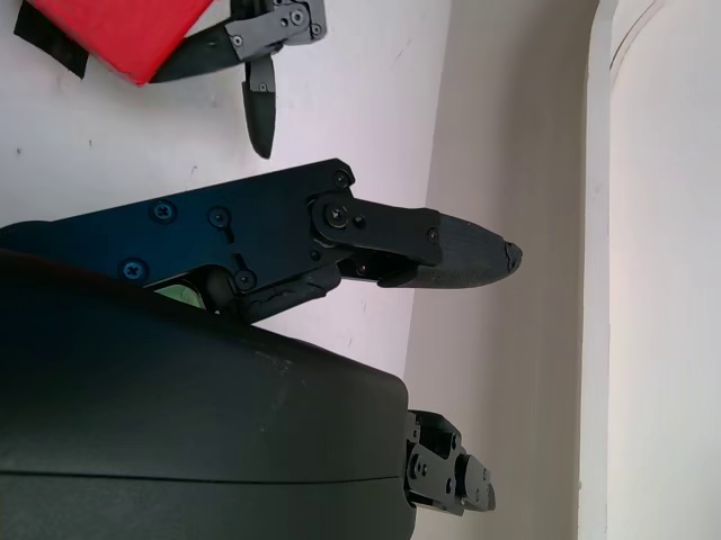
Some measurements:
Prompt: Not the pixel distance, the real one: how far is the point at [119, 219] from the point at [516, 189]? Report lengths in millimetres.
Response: 711 millimetres

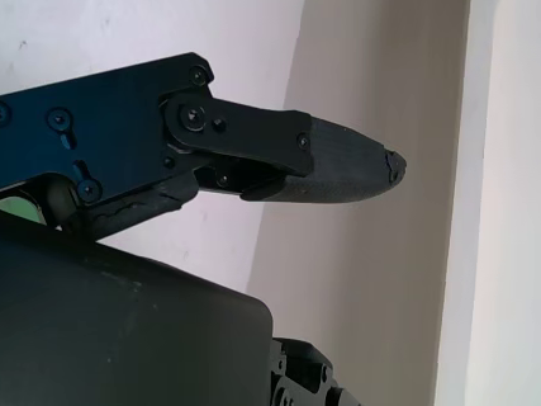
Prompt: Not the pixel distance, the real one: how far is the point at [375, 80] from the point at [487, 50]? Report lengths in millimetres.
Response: 154 millimetres

